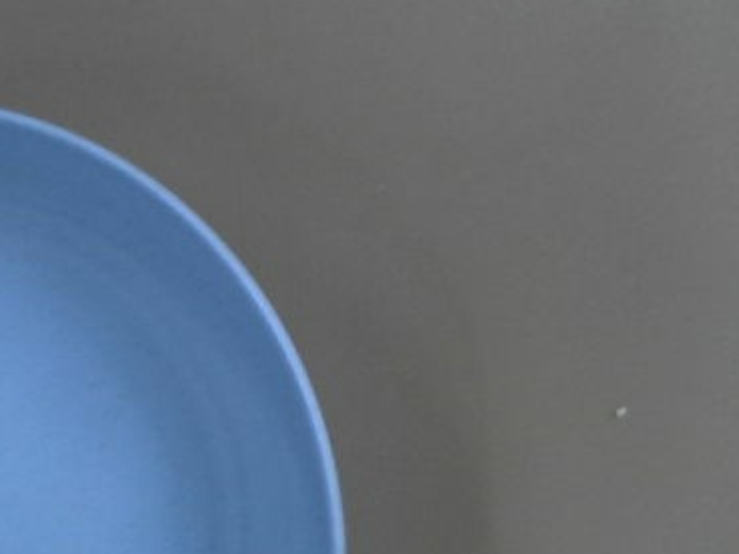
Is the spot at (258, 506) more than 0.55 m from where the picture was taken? No.
